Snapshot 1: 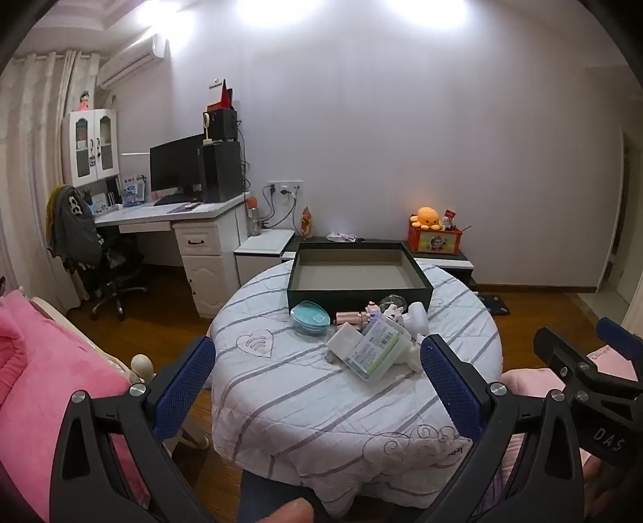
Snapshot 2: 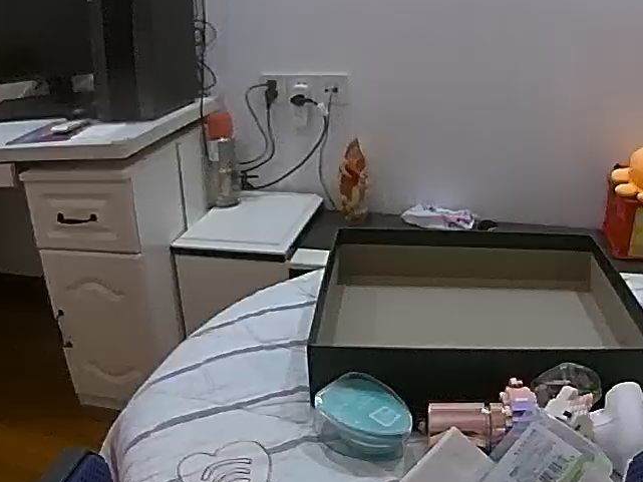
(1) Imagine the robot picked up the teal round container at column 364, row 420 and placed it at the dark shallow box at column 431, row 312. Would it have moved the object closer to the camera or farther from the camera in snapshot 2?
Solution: farther
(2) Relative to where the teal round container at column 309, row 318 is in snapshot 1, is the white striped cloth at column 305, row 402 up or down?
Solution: down
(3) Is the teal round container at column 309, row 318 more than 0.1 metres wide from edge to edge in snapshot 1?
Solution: no
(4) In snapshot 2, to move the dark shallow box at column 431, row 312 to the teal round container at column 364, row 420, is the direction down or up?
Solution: down
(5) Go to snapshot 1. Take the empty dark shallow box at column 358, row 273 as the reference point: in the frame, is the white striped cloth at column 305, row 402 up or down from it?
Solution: down
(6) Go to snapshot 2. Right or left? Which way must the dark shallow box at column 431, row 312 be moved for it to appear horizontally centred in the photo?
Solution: left
